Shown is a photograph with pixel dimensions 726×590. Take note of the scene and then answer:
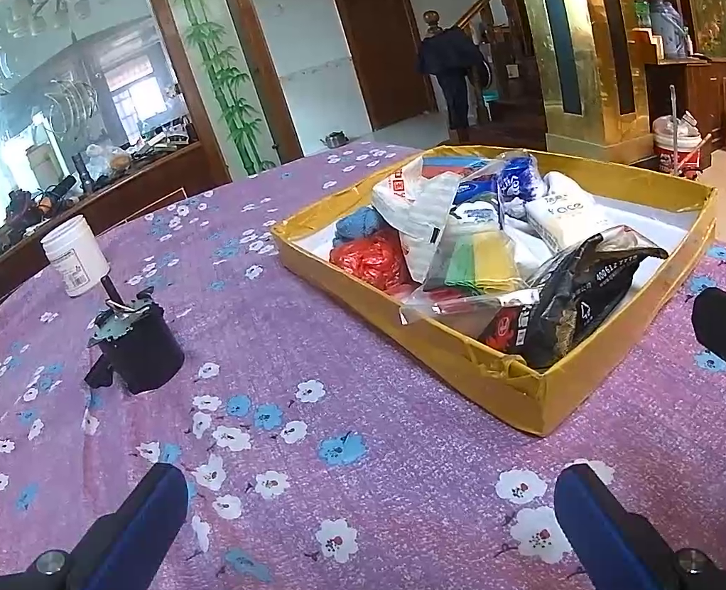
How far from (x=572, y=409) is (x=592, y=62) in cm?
210.9

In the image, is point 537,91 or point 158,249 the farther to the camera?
point 537,91

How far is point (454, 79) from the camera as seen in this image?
295.2 centimetres

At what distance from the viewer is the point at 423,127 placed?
4434 mm

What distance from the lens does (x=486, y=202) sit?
0.290 metres

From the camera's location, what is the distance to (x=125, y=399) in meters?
0.299

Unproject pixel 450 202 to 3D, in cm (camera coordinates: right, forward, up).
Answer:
(5.3, 26.3, 5.8)

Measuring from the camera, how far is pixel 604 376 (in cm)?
18.9

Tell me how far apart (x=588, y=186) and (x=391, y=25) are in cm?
521.2

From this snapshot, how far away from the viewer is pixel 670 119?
5.848 ft

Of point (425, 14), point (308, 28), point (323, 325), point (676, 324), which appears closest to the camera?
point (676, 324)

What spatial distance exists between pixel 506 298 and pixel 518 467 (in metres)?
0.079

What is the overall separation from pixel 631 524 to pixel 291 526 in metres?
0.148

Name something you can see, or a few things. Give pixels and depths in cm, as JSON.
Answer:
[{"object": "yellow-green pack", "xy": [481, 260], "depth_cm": 23.2}, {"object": "white jar", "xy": [73, 254], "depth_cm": 55.5}, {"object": "gold box", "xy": [543, 400], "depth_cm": 16.3}, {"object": "black bag", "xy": [577, 300], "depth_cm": 20.1}, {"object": "black cup", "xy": [139, 342], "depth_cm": 28.8}, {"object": "white Face tissue pack", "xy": [569, 212], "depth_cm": 28.5}]

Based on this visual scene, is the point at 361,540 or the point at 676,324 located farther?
the point at 676,324

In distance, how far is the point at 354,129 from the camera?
4.856 m

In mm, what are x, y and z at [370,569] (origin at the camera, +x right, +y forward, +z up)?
(3, 146, -106)

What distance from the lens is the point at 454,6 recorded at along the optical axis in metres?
4.425
